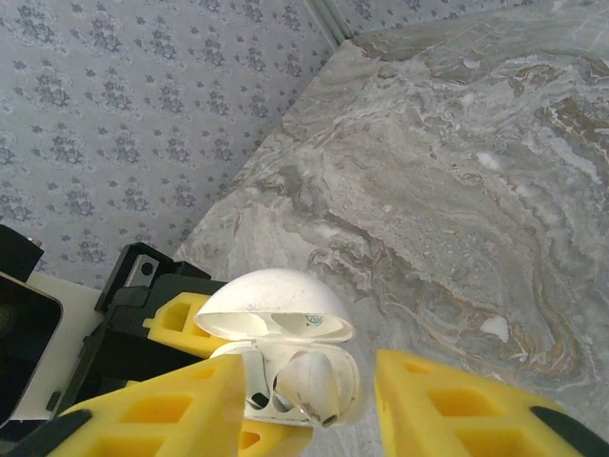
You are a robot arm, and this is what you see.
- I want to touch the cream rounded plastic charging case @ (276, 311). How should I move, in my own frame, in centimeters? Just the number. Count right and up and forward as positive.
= [-0.9, +1.1, +0.9]
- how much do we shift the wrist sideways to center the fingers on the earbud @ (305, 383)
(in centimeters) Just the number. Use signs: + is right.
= -0.1
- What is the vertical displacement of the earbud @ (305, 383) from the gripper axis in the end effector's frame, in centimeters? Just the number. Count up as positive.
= -0.4
